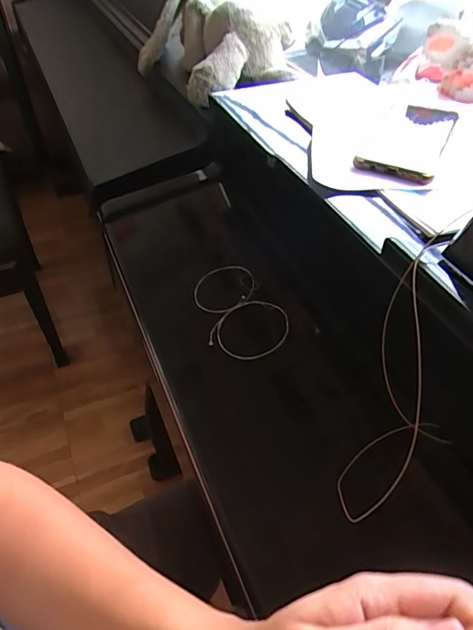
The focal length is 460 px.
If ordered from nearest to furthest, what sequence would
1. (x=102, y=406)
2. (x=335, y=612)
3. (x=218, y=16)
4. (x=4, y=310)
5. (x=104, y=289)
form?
(x=335, y=612) < (x=218, y=16) < (x=102, y=406) < (x=4, y=310) < (x=104, y=289)

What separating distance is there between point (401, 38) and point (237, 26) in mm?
1551

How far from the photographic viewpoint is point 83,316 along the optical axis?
152.5 centimetres

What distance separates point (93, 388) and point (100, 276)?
0.444m

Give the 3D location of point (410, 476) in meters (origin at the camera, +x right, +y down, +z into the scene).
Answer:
(0.185, 0.171, 0.490)

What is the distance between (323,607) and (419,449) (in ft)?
1.099

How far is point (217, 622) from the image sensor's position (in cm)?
23.0

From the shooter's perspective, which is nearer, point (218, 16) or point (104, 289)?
point (218, 16)

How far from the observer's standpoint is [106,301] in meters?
1.552

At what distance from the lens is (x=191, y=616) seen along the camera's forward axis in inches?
9.25

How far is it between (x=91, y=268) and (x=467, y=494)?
1.412 metres

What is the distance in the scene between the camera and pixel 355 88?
0.590m

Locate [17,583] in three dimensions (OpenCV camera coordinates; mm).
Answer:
(-132, 161, 277)

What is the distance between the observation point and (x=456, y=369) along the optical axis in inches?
17.96

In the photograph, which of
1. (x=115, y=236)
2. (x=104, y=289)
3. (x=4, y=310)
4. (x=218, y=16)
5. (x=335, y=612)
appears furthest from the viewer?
(x=104, y=289)

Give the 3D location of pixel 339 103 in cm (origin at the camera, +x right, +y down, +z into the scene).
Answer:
(13.7, -28.0, 61.2)

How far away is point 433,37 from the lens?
578mm

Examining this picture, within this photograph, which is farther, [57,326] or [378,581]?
[57,326]

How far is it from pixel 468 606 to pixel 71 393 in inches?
51.44

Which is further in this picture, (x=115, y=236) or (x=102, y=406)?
(x=102, y=406)

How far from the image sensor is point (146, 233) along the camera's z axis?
2.260 ft

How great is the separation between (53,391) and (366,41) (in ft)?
5.578

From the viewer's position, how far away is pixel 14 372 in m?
1.422
